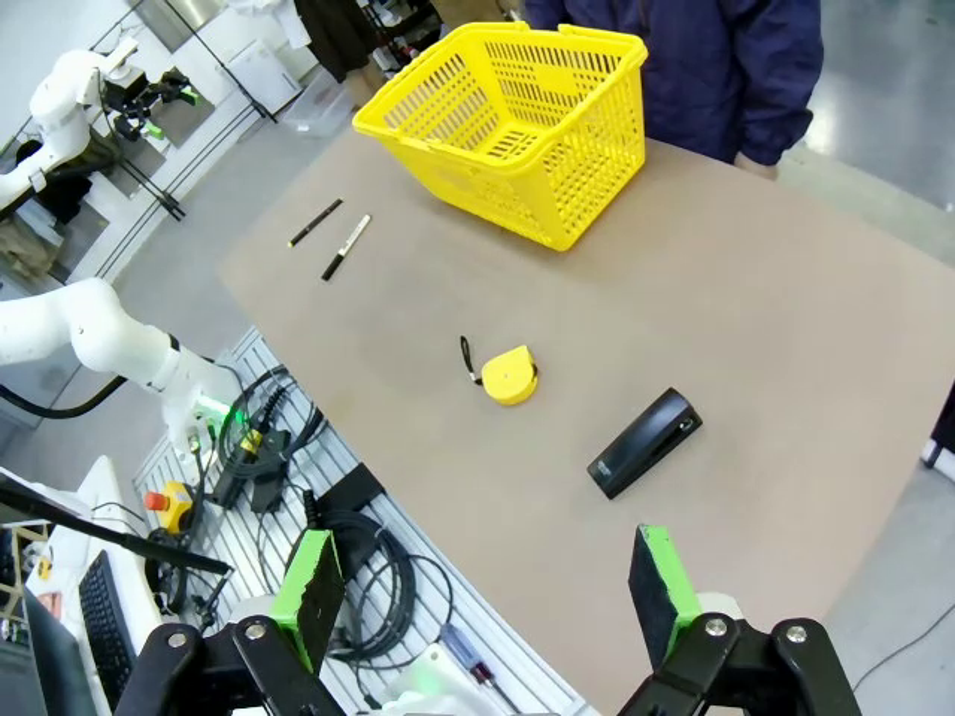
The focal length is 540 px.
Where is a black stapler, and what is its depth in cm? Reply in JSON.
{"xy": [672, 418], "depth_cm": 46.4}
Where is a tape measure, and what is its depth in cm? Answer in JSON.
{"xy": [509, 376], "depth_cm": 59.2}
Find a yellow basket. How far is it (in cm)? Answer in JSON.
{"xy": [515, 120], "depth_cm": 82.5}
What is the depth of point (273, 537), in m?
0.842
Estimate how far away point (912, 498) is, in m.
1.017
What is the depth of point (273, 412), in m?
0.979
